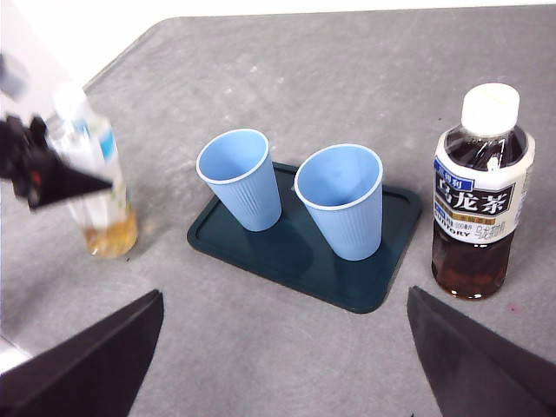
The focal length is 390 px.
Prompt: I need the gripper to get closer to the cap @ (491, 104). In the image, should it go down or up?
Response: up

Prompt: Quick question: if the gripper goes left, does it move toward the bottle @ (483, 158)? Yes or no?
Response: No.

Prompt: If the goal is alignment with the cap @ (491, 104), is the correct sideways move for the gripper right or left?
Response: right

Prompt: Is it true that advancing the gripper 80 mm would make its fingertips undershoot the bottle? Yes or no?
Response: Yes.

